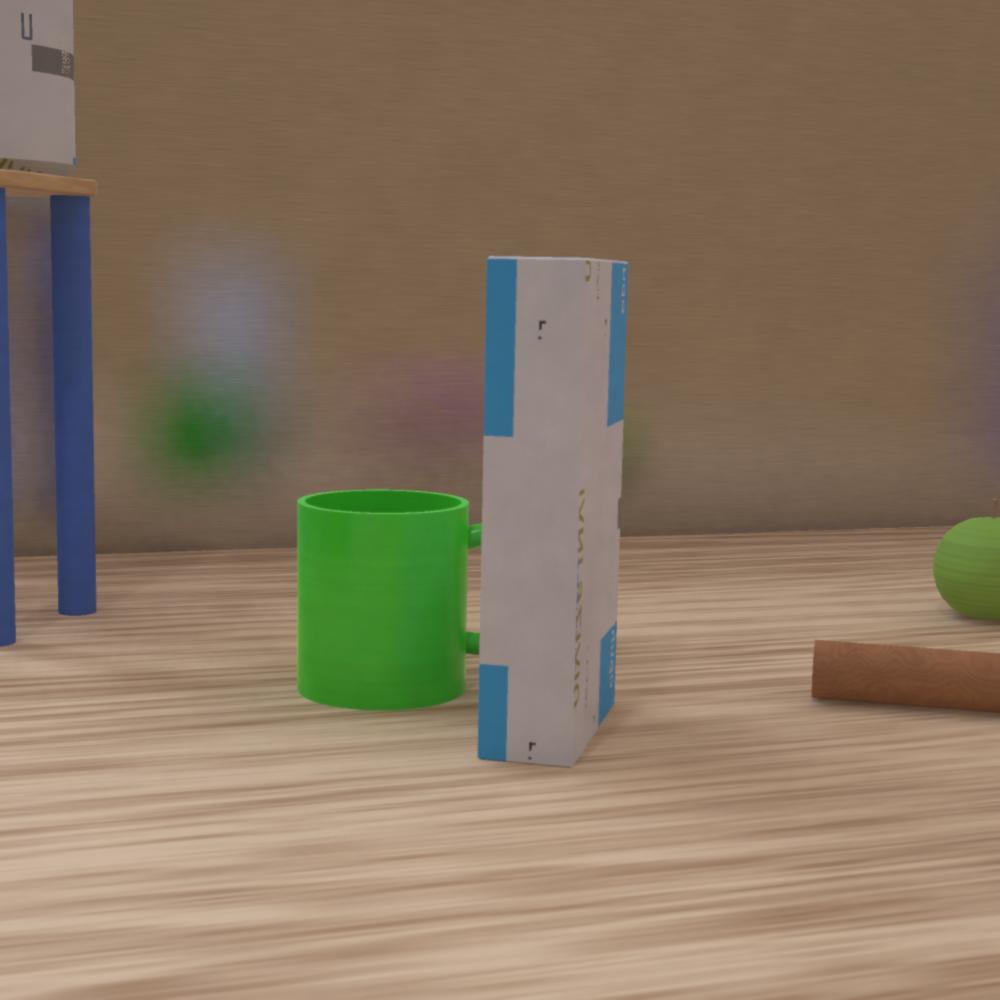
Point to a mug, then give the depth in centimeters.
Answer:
(383, 598), 63.9 centimeters

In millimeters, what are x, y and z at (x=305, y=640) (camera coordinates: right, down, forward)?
(-82, 59, 659)

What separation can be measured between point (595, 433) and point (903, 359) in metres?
0.620

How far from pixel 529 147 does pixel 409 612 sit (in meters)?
0.484

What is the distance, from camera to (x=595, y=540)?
596 mm

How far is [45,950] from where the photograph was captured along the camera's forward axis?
16.25 inches

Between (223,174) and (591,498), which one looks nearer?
(591,498)

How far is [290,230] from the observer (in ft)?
3.263

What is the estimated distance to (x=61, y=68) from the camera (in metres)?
0.748

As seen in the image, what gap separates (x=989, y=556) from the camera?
81.8 cm

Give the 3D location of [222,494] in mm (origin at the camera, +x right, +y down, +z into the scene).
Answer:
(-178, -4, 1005)

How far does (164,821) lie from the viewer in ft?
1.677

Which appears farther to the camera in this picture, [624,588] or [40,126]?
[624,588]

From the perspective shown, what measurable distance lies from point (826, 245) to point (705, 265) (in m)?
0.095

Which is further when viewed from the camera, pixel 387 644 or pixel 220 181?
pixel 220 181

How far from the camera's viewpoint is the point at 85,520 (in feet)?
2.643

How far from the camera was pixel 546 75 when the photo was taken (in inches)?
40.59

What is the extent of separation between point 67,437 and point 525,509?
1.075 ft
